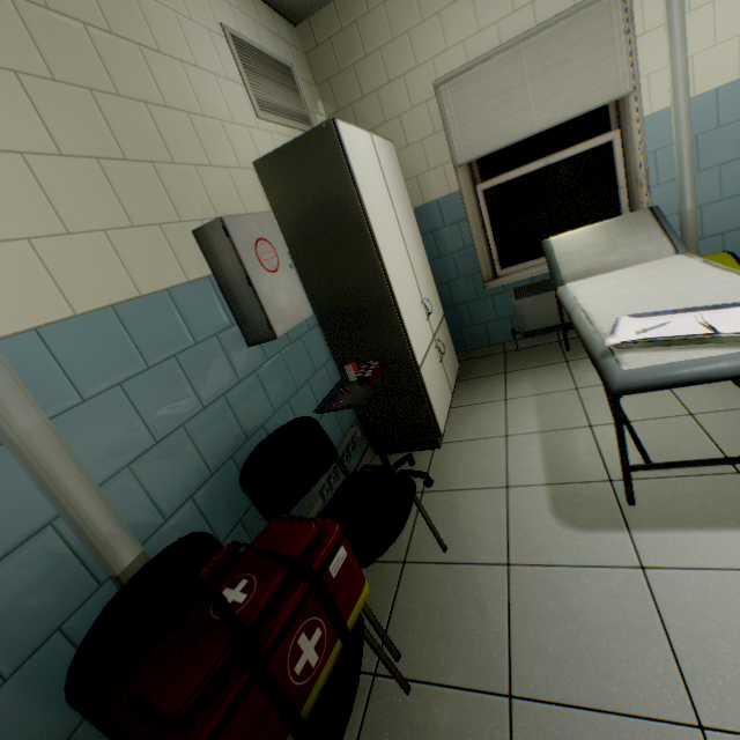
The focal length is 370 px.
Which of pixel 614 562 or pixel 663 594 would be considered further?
pixel 614 562

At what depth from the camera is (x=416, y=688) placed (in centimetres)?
134

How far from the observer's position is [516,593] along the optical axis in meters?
1.52

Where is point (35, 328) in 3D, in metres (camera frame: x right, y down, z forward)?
(-0.99, -0.12, 1.09)

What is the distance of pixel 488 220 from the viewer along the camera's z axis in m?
3.42

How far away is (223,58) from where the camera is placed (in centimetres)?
216

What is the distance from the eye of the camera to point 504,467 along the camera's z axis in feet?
7.30

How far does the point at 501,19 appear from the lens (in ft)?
9.00

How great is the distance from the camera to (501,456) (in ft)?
7.66

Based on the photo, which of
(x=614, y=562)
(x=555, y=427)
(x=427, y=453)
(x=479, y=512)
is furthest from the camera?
(x=427, y=453)

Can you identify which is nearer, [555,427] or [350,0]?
[555,427]

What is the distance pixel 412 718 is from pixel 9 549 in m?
1.33

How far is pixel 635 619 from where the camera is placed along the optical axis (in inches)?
51.1

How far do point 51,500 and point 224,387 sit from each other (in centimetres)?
75

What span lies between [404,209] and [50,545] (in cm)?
276

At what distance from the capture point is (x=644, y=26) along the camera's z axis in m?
2.54

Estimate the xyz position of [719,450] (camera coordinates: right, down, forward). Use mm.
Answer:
(1710, 393, 1809)

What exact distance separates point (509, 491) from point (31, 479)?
2013 mm

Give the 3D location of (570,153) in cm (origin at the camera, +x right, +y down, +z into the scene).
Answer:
(164, -178, 303)

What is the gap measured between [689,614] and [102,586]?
6.24 feet

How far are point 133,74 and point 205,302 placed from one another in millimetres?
990

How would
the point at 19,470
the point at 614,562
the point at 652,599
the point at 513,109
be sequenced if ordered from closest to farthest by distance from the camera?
the point at 19,470 < the point at 652,599 < the point at 614,562 < the point at 513,109
